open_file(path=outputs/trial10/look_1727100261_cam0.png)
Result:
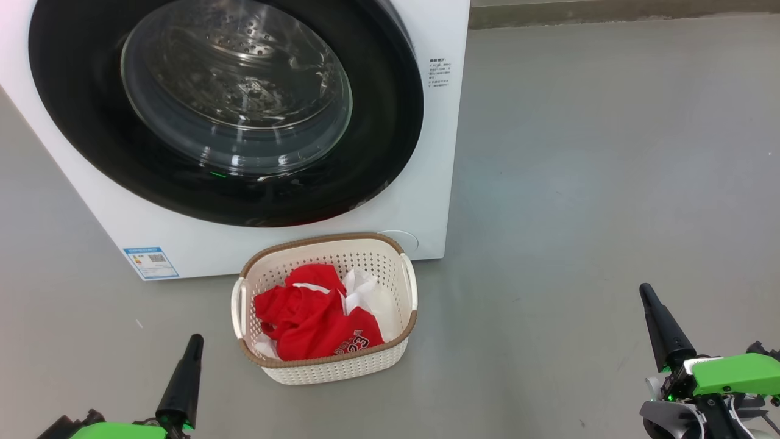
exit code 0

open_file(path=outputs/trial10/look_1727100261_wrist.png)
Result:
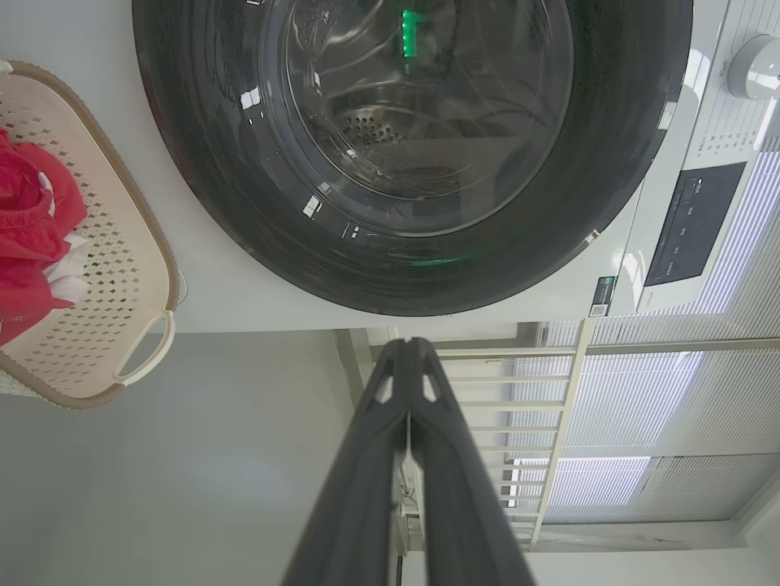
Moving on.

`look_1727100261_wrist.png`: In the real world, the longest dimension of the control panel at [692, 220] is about 14.6 cm.
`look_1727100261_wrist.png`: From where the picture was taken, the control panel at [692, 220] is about 45.8 cm away.
